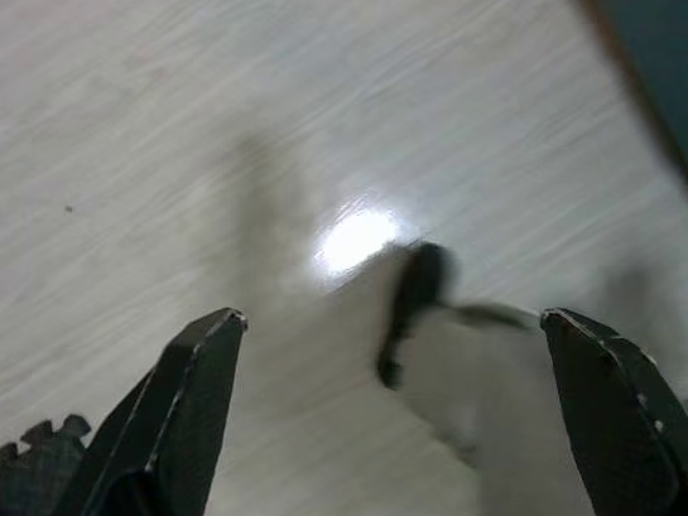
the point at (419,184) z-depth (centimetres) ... 60.0
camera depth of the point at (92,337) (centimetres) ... 60.1
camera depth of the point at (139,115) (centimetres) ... 59.4
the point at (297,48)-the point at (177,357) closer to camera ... point at (177,357)
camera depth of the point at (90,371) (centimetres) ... 60.3
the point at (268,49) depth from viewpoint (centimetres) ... 59.2
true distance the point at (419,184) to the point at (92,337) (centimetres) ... 41.6
